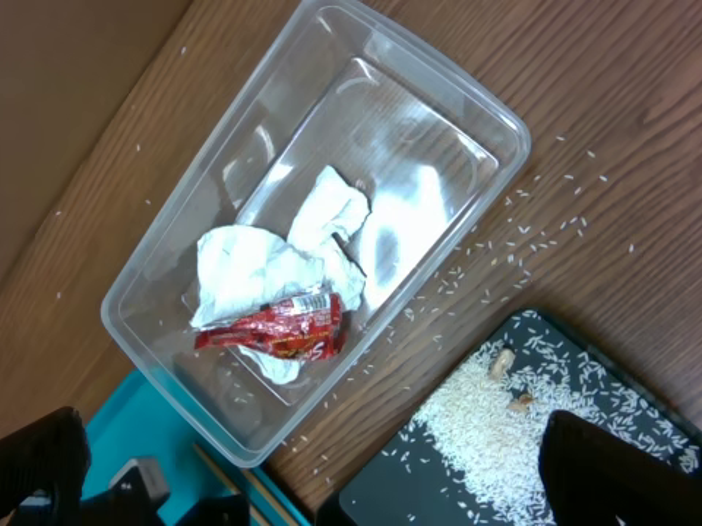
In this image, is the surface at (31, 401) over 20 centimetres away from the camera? yes
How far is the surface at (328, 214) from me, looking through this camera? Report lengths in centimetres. 41.3 centimetres
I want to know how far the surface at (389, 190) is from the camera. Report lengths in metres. 0.414 metres
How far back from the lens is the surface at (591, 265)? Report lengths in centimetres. 38.0 centimetres
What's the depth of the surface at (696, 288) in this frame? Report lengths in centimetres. 36.3 centimetres
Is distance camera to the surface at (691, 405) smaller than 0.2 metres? no
